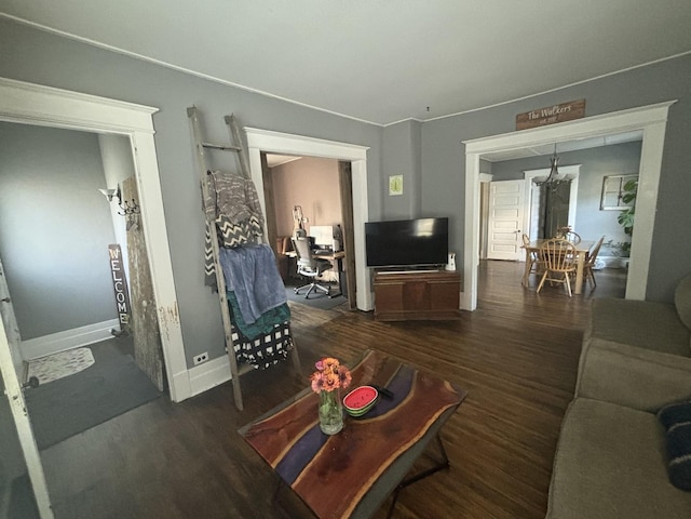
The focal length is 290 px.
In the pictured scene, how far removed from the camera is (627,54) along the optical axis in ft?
7.22

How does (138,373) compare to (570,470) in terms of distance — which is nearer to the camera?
(570,470)

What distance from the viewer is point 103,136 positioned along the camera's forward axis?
3.31m

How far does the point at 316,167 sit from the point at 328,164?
326 mm

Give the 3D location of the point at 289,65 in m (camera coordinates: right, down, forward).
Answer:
(-0.40, -1.39, 2.10)

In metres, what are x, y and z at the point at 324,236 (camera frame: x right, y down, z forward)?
(-0.39, -0.43, 5.47)

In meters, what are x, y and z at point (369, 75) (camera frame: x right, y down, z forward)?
(0.19, -1.45, 2.30)

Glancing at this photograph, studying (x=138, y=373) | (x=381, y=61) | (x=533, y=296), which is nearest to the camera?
(x=381, y=61)

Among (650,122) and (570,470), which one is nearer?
(570,470)

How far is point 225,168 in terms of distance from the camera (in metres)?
2.35

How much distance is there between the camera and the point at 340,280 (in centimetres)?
486

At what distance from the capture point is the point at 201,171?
2012 millimetres

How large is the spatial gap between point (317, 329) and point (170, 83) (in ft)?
8.75

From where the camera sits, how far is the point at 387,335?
10.6ft

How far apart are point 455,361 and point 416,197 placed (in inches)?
81.5

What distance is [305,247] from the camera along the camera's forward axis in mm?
4609

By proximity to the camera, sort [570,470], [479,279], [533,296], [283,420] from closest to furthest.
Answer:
1. [570,470]
2. [283,420]
3. [533,296]
4. [479,279]

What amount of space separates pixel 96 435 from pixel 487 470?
242 centimetres

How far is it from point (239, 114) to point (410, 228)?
2.18 metres

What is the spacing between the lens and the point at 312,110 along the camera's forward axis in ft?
9.72

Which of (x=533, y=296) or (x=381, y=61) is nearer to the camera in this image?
(x=381, y=61)

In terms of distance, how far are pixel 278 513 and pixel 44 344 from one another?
3.35 m

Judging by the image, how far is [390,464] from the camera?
1.12 m
